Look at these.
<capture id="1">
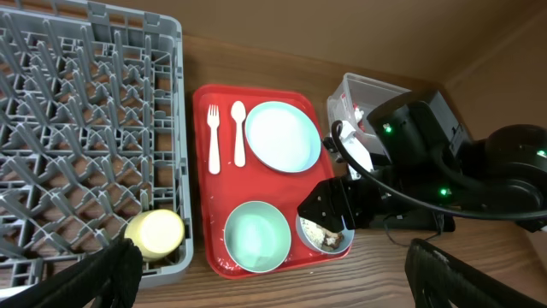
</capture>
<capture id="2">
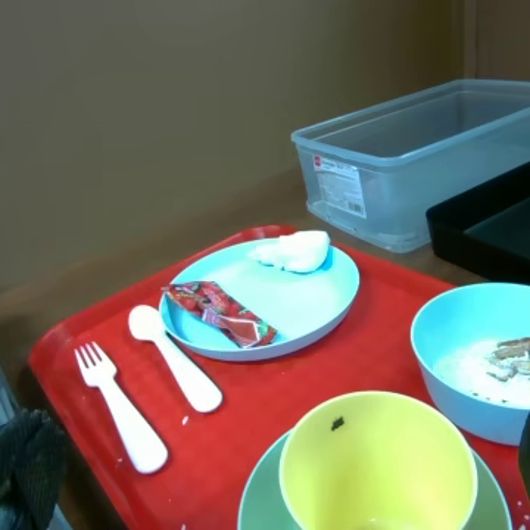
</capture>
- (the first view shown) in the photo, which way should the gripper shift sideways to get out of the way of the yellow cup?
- right
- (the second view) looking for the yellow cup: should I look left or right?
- right
